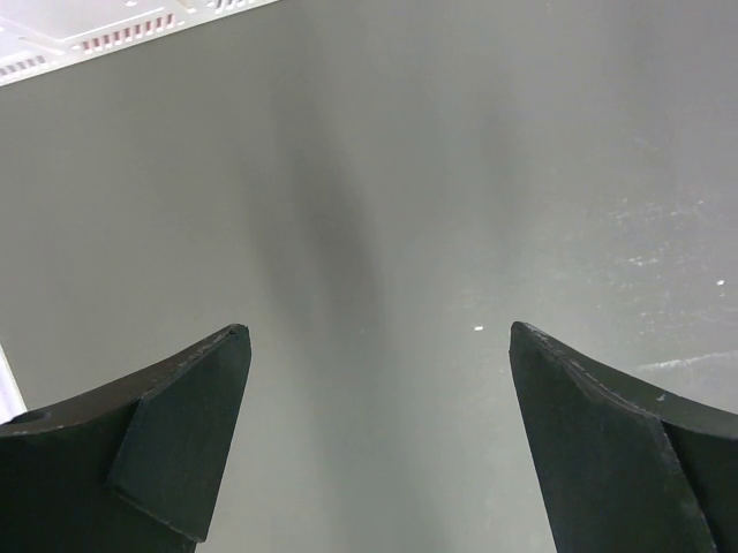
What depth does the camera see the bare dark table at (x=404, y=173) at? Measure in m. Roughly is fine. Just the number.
0.25

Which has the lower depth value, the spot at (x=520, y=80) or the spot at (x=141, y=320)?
spot at (x=520, y=80)

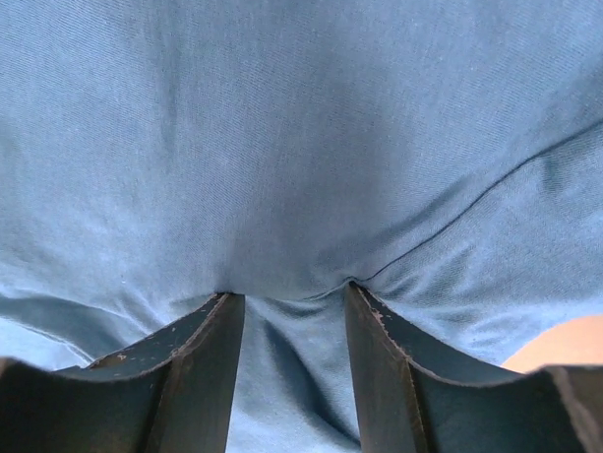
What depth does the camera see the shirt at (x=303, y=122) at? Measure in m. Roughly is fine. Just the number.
0.11

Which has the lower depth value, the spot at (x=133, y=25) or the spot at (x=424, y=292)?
spot at (x=133, y=25)

